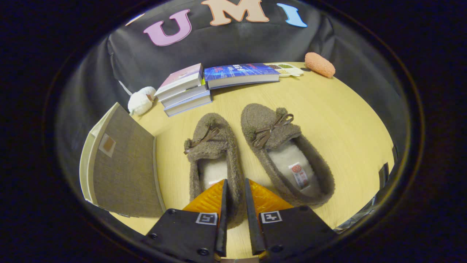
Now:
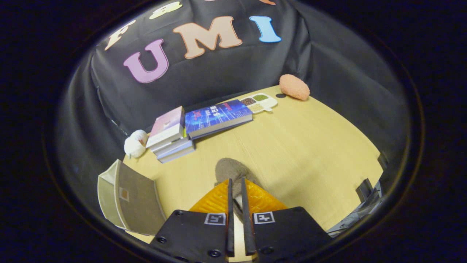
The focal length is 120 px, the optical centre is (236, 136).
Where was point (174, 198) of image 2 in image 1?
[175, 158]
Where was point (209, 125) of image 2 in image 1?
[233, 76]
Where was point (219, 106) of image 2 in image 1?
[243, 65]
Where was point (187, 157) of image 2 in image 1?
[201, 110]
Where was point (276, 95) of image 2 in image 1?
[301, 68]
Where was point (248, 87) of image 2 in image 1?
[271, 59]
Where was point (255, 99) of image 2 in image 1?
[280, 67]
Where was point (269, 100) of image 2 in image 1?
[295, 69]
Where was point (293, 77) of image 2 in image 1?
[319, 56]
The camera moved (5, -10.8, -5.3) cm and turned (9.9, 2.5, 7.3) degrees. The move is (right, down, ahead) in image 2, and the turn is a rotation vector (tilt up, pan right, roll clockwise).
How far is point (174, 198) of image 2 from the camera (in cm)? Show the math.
Match in image 1: (175, 158)
Lens distortion: too large to triangulate
Estimated depth ≈ 29.5 cm
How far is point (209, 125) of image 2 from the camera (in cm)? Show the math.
Match in image 1: (233, 76)
Lens distortion: too large to triangulate
Estimated depth ≈ 43.0 cm
